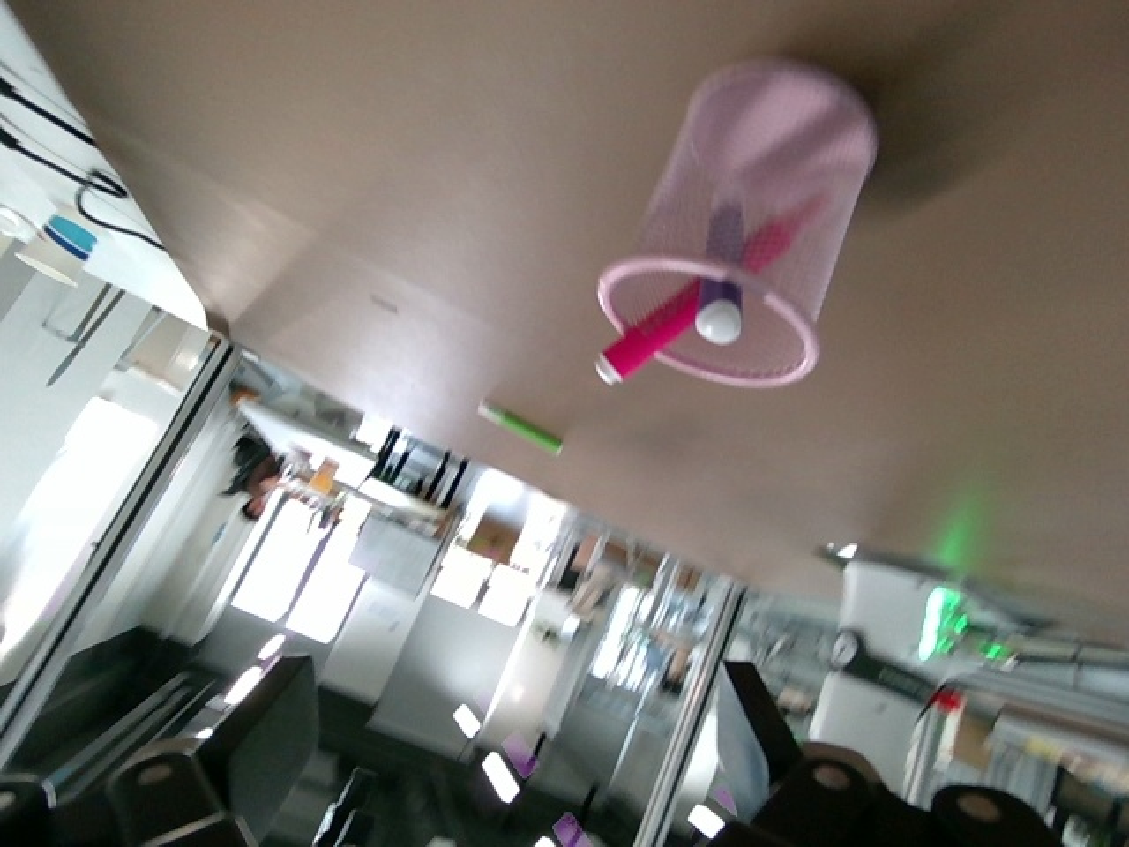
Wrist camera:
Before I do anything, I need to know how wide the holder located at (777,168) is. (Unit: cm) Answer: about 7.6 cm
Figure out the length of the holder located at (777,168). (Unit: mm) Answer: about 130 mm
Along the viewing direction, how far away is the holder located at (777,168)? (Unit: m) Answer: about 0.256 m
